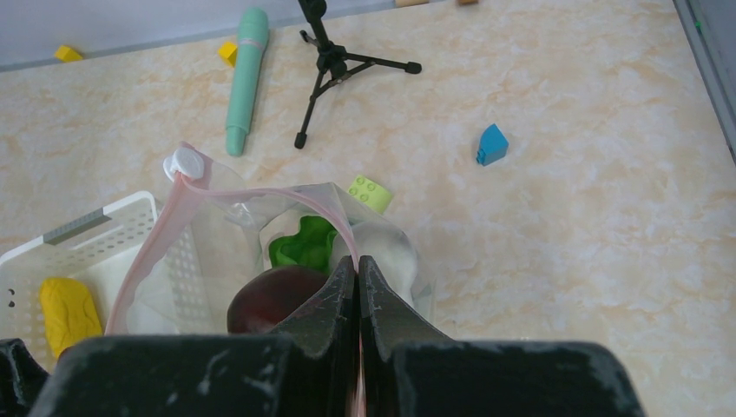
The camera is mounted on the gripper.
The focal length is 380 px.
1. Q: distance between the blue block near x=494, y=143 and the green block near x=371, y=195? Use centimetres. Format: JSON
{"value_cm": 15.3}
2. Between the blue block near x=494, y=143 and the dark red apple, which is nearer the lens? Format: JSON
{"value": "dark red apple"}
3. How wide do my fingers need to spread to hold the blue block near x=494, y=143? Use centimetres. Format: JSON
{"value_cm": 3.5}
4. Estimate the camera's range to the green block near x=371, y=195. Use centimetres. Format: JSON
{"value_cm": 45.0}
